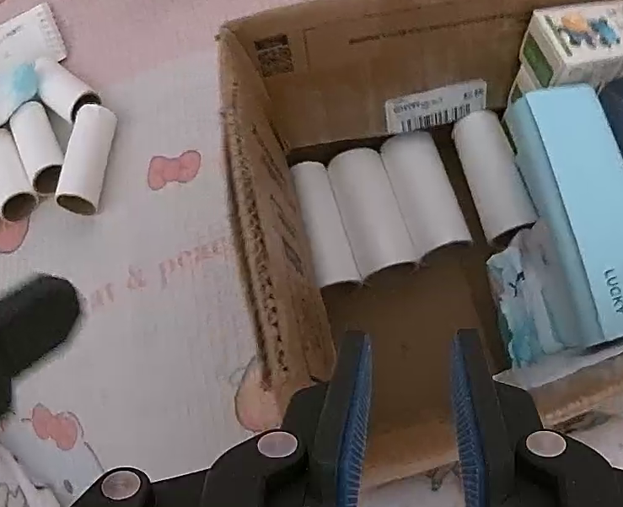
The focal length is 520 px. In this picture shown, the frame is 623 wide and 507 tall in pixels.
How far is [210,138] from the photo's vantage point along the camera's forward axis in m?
0.484

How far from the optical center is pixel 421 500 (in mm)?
282

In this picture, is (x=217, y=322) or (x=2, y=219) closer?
(x=217, y=322)

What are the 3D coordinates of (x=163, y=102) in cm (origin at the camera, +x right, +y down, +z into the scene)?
(-15.7, -15.1, 50.7)

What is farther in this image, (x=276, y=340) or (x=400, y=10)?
(x=400, y=10)

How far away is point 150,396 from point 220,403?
0.201 ft

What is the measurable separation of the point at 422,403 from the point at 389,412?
2.5 cm

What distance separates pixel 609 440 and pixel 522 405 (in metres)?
0.234

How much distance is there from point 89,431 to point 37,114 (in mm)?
317

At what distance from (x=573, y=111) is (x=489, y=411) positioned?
257 mm

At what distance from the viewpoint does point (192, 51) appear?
527 mm

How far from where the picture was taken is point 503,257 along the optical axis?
1.061 feet

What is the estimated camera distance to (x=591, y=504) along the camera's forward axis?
5.9 centimetres

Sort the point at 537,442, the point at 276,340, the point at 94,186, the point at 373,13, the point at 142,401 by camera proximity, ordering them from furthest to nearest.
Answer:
the point at 94,186, the point at 142,401, the point at 373,13, the point at 276,340, the point at 537,442

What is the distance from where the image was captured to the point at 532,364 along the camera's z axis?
28.9 centimetres

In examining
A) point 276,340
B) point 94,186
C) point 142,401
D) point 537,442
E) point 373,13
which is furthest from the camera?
point 94,186

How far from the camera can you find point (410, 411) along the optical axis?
1.162 ft

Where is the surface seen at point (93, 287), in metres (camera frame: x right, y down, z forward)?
(-0.199, 0.033, 0.444)

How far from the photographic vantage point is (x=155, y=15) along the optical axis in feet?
1.745

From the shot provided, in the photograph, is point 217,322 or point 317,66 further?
point 217,322

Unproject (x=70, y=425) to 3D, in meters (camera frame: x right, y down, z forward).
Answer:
(-0.214, 0.150, 0.402)

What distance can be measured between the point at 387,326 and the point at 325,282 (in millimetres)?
59

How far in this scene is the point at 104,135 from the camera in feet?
1.547
